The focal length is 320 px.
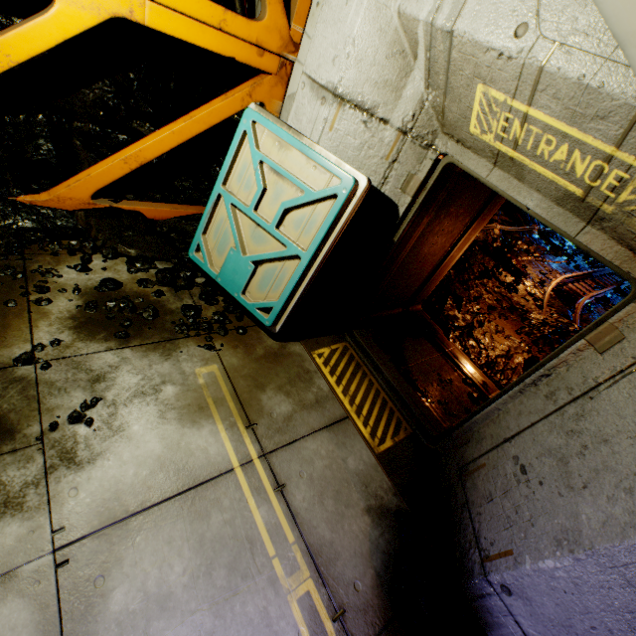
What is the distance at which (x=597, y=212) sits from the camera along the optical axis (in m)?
2.14

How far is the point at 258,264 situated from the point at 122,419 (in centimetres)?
204

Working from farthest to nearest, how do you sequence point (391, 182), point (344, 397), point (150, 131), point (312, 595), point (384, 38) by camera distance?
point (150, 131) > point (344, 397) > point (391, 182) > point (384, 38) > point (312, 595)

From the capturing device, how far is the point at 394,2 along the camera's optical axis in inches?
102

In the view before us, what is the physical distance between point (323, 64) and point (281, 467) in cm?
387

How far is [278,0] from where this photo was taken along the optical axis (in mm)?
3523

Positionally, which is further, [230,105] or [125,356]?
[230,105]

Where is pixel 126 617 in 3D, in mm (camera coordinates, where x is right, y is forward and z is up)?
(-1148, 1908, -1798)

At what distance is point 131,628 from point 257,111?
4.33 m

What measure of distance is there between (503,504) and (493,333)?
3922 millimetres

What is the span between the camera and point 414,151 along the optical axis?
312 cm

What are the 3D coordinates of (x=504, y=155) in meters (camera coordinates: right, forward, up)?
(1.48, 2.52, 1.29)

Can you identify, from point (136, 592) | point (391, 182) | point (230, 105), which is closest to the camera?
point (136, 592)

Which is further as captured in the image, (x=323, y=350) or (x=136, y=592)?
(x=323, y=350)

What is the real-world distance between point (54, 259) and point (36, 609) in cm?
317

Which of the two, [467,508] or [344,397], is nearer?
[467,508]

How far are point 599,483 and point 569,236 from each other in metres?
1.73

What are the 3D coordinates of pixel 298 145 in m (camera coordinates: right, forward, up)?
(-0.19, 3.14, 1.70)

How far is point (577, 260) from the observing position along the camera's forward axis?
529 inches

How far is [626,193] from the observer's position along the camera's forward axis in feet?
6.31

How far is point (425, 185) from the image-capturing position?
3289 millimetres

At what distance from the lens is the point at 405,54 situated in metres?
2.75

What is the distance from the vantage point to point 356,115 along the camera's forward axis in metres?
3.11
